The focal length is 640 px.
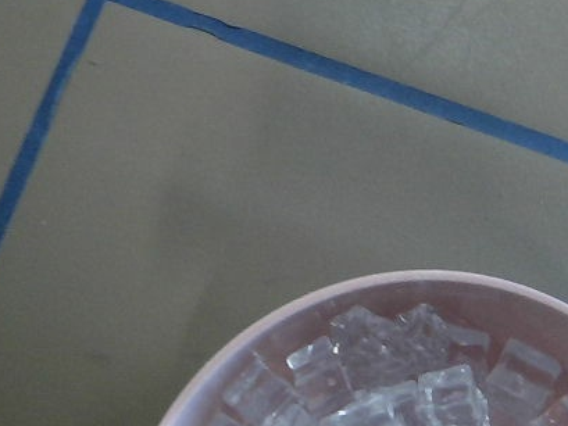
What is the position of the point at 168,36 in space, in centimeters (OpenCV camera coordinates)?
(-5.8, -8.9, 32.7)

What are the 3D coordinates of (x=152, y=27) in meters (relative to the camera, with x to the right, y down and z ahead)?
(-0.067, -0.094, 0.327)

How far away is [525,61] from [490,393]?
0.551ft

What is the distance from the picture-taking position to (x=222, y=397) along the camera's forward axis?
10.02 inches

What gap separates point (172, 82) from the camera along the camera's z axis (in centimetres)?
32.4

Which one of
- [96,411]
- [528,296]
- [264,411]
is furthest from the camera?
[96,411]

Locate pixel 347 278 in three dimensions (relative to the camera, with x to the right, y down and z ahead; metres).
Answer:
(0.031, 0.032, 0.314)

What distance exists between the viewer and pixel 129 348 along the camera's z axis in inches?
12.25

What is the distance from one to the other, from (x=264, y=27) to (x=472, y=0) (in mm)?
107

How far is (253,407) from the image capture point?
0.257 metres

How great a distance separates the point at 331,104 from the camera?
0.322 meters

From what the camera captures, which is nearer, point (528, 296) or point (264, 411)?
point (528, 296)

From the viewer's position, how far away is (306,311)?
0.729ft

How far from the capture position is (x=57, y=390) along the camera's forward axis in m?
0.310

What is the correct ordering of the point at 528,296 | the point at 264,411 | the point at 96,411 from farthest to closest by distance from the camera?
1. the point at 96,411
2. the point at 264,411
3. the point at 528,296

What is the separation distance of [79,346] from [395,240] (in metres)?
0.162

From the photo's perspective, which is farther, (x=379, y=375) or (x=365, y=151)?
(x=365, y=151)

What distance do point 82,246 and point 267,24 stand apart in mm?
144

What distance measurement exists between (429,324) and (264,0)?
0.182 m

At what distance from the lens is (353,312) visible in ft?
0.826

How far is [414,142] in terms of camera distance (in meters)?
0.320

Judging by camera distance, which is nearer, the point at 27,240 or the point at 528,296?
the point at 528,296

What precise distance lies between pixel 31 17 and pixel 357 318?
0.734 ft
